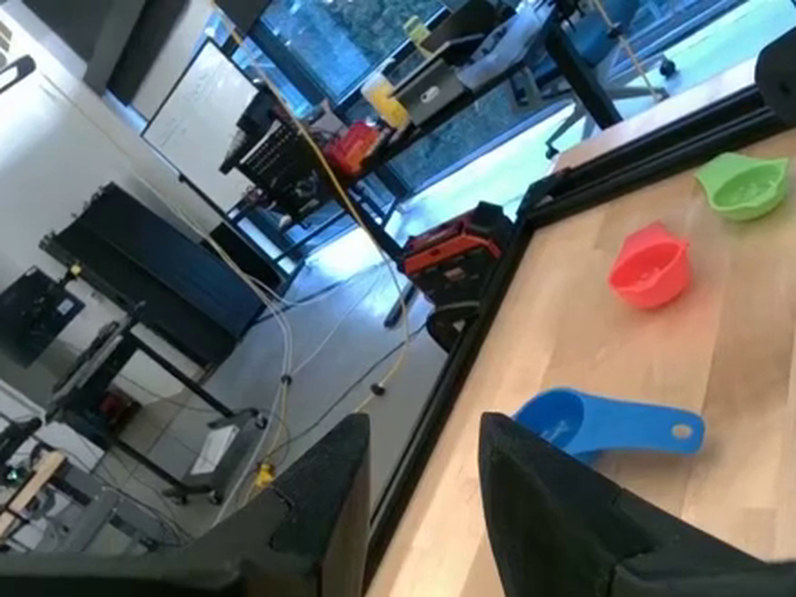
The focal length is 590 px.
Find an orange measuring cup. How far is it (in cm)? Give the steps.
Position in the image: (650, 274)
Edges: (630, 302), (674, 236)
Size in pixels = √((674 − 630)² + (302 − 236)²) = 79 px
True size ≈ 6.3 cm
Distance = focal length × true size / size in pixels = 590 × 6.3 / 79 = 47.1 cm
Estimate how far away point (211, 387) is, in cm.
466.0
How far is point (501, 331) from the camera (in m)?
0.613
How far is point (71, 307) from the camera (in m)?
2.941
